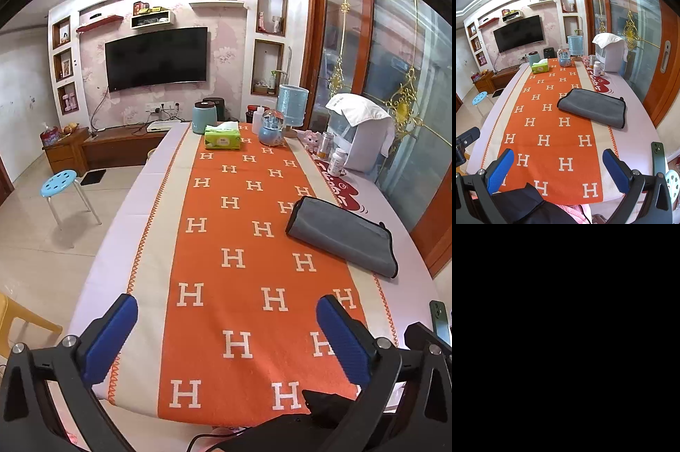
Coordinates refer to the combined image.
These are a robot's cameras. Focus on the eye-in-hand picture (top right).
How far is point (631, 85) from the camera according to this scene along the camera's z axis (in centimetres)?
81.1

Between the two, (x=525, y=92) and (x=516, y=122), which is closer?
(x=516, y=122)

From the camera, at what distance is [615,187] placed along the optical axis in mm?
238

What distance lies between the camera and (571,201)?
8.70 inches

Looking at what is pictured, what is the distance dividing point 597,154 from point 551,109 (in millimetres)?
281

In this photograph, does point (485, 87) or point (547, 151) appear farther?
point (485, 87)

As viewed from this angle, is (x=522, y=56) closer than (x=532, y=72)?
No

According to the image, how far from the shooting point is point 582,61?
92.3cm

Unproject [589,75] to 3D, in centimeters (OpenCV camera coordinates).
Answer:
(15.6, -25.6, 70.2)

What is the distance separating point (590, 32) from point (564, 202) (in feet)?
6.259

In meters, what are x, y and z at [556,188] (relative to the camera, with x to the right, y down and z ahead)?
(-0.028, 0.225, 0.252)

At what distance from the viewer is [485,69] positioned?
6.304ft

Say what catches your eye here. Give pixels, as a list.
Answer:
- green phone (658, 158)

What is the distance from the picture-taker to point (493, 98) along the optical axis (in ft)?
6.441

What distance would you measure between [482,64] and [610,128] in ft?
10.271

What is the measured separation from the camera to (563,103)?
458mm

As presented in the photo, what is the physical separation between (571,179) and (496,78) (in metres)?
2.614

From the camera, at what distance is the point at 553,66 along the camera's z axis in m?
0.862
